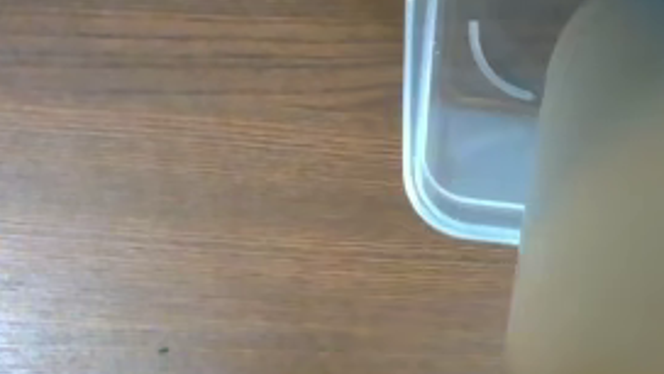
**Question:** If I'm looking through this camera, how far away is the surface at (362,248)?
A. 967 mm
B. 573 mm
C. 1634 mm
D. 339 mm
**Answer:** D

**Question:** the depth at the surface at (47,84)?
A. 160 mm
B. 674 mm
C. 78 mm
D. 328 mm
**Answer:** D

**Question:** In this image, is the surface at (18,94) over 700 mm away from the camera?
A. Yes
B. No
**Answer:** B

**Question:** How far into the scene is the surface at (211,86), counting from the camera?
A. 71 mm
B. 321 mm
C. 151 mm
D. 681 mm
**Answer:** B

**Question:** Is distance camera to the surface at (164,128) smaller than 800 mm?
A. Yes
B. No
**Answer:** A

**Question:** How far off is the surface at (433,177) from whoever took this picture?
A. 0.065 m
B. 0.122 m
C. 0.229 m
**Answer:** C

